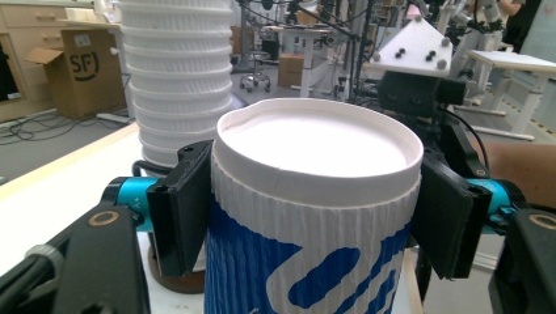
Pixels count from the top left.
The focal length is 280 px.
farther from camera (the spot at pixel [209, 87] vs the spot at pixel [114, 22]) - The spot at pixel [114, 22]
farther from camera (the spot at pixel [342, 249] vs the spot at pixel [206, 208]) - The spot at pixel [206, 208]
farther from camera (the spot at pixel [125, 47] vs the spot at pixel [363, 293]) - The spot at pixel [125, 47]
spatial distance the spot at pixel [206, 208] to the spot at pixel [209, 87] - 13.8 cm
